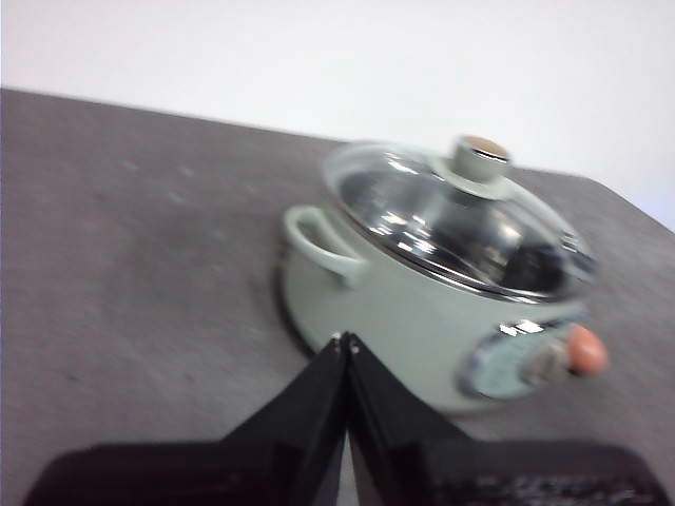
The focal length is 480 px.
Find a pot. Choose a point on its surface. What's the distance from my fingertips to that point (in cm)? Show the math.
Where the fingertips would meet: at (344, 350), depth ~ 13.3 cm
Pot: at (416, 271), depth ~ 30.7 cm
Ahead = object depth - fingertip depth = 30.7 - 13.3 = 17.4 cm
Right of the fingertips ~ 4.6 cm
Down from the fingertips ~ -1.5 cm
Total distance = sqrt(ahead**2 + right**2 + down**2) = sqrt(17.4**2 + 4.6**2 + (-1.5)**2) = 18.1 cm
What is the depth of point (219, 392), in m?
0.35
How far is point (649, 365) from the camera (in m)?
0.55
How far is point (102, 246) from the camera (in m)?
0.44
